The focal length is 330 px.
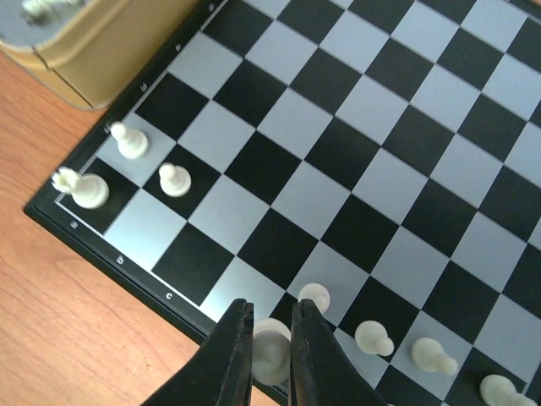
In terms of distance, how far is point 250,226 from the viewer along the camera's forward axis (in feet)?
0.574

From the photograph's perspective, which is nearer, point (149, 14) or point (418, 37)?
point (149, 14)

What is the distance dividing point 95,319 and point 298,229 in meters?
0.121

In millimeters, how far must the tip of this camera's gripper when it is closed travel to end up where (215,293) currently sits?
80

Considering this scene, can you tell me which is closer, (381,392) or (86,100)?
(381,392)

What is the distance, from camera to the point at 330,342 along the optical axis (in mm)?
66

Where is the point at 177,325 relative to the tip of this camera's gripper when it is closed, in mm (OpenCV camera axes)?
(-48, 29, 69)

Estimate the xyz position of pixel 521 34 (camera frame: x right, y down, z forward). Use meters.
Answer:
(0.155, -0.103, 0.202)

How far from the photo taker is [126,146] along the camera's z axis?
0.170m

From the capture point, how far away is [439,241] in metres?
0.177

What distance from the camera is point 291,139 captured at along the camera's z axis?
18.5 centimetres

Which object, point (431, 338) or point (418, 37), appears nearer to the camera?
point (431, 338)

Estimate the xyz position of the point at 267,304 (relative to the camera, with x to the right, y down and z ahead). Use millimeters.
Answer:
(-1, 53, 168)

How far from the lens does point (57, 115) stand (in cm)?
20.1

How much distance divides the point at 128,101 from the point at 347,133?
0.125m

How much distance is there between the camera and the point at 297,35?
197 millimetres

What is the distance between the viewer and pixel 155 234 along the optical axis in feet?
0.567

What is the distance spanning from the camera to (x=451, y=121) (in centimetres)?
19.0

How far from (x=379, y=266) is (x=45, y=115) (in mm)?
216

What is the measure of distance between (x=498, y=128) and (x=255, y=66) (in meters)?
0.146

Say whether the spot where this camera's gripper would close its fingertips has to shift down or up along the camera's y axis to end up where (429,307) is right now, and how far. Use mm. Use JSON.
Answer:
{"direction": "down", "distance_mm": 22}

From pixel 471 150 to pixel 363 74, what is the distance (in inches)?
2.98

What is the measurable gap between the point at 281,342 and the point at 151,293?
0.335ft

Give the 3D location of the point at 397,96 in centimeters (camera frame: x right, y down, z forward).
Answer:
(7.4, -6.1, 19.2)

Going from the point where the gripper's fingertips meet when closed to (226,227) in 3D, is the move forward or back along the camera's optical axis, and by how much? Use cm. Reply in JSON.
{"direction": "forward", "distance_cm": 7.9}
